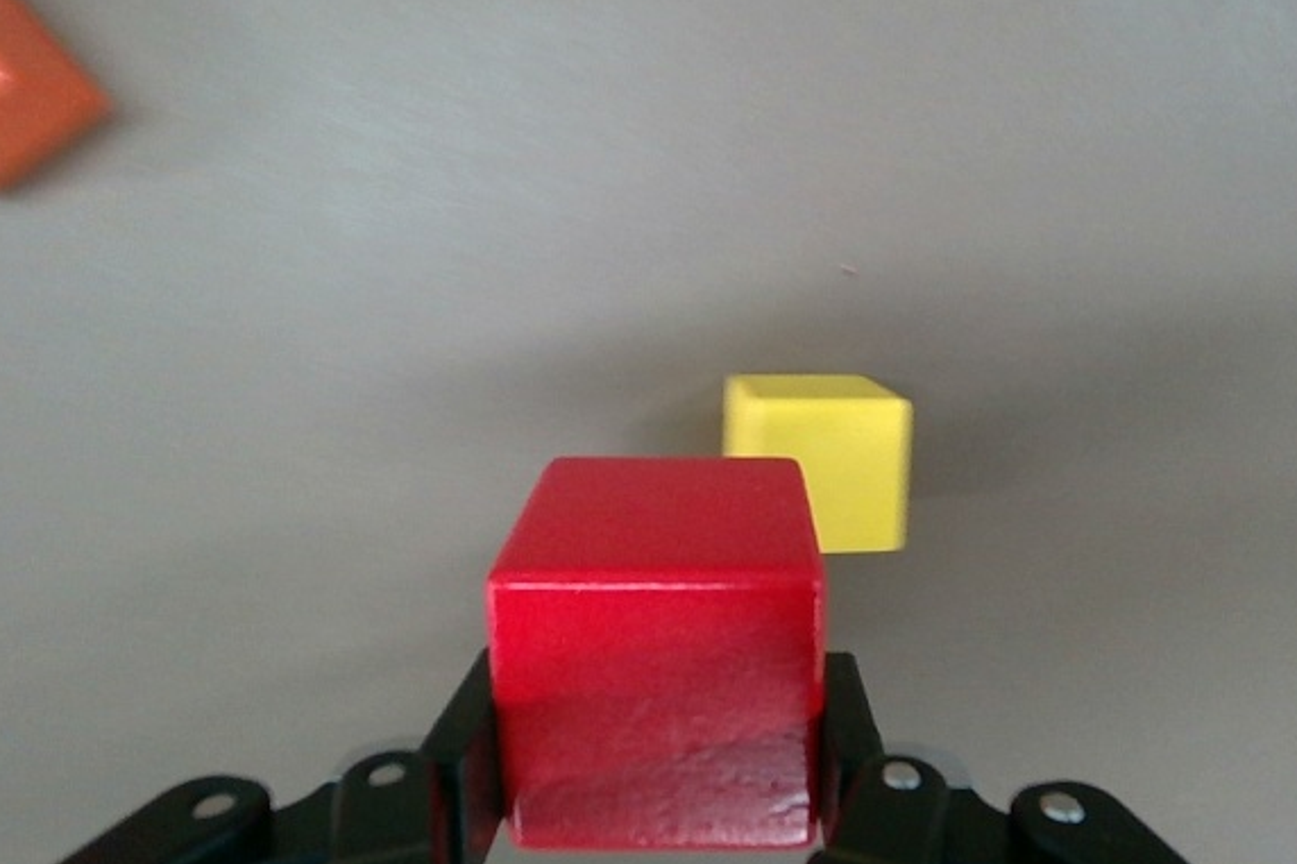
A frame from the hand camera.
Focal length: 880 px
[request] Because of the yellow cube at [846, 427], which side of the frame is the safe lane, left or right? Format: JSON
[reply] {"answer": "left"}
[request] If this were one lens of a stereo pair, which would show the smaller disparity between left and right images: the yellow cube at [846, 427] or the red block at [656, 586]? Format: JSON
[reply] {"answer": "the yellow cube"}
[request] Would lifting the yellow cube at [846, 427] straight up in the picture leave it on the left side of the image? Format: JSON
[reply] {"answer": "no"}
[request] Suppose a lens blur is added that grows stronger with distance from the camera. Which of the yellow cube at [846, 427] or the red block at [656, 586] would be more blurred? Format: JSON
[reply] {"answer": "the yellow cube"}
